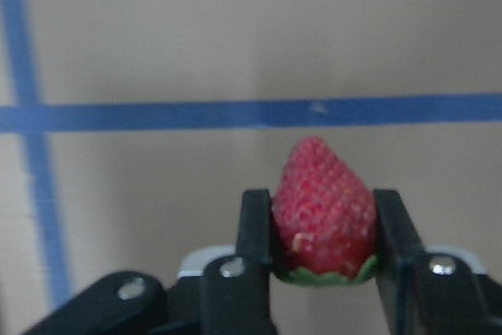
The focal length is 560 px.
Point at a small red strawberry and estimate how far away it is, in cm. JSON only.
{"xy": [324, 210], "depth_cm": 13.3}
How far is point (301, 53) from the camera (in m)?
0.200
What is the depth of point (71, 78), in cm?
20.5
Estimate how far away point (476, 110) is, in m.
0.203
